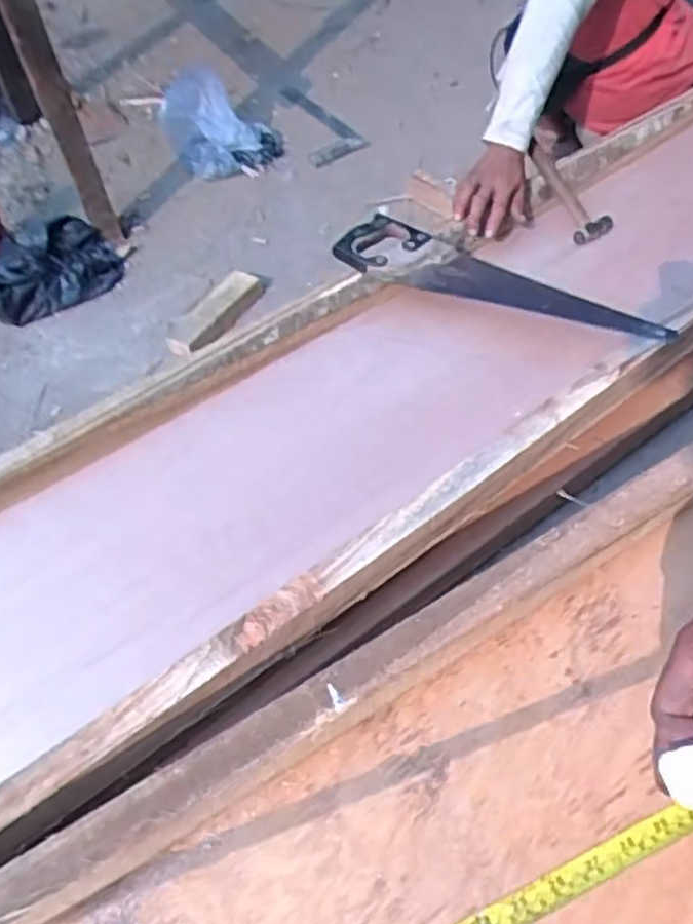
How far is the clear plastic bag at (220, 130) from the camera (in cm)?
172.9
